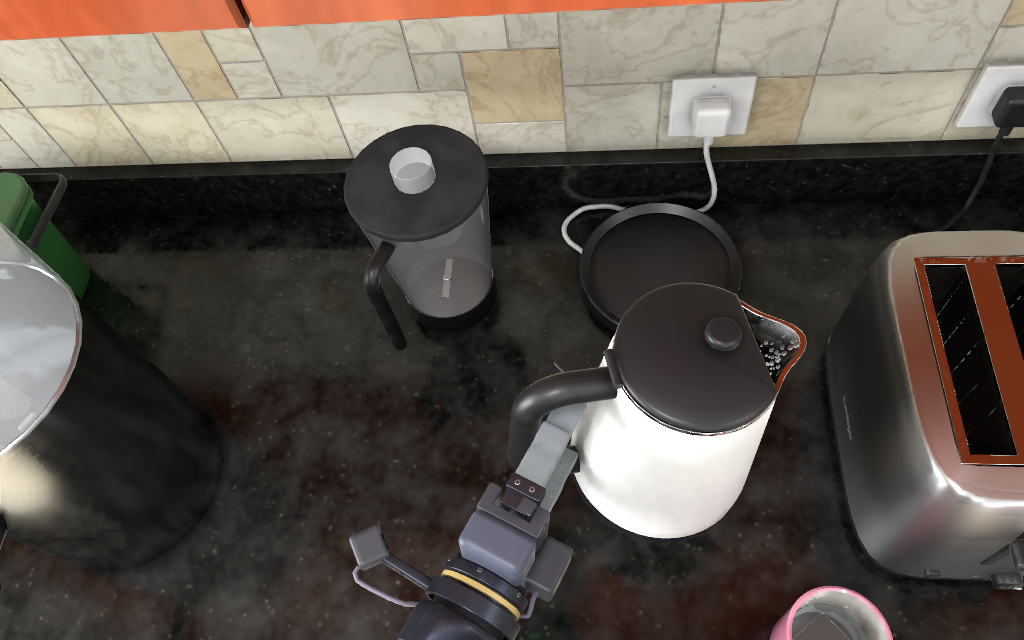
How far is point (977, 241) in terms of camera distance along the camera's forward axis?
0.669 metres

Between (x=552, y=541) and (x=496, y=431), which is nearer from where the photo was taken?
(x=552, y=541)

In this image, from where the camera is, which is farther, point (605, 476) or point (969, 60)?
point (969, 60)

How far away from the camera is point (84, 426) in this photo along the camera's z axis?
0.630m

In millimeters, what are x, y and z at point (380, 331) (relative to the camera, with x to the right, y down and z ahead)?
(-152, 13, 911)

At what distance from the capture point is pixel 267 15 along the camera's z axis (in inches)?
14.51

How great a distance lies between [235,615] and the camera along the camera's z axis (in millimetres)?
767

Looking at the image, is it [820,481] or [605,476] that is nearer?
[605,476]

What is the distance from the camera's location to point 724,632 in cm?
71.3

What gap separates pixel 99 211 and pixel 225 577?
0.532 m

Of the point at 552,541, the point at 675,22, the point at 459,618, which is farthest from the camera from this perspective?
the point at 675,22

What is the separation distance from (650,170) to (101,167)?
2.214ft

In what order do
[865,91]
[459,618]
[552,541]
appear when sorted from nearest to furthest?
1. [459,618]
2. [552,541]
3. [865,91]

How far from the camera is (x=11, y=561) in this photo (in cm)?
81.9

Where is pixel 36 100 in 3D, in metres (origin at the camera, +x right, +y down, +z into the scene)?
(-0.535, -0.247, 0.885)

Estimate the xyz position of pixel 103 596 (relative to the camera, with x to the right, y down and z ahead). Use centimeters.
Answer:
(-41.1, 27.8, 79.0)

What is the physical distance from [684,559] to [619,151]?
451 millimetres

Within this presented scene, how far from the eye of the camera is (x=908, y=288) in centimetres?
65.4

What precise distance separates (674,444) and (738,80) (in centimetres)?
42.8

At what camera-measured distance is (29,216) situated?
878 mm

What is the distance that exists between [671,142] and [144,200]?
661 millimetres

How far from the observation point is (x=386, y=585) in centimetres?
76.6

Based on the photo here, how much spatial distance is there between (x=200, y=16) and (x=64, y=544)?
0.550 m
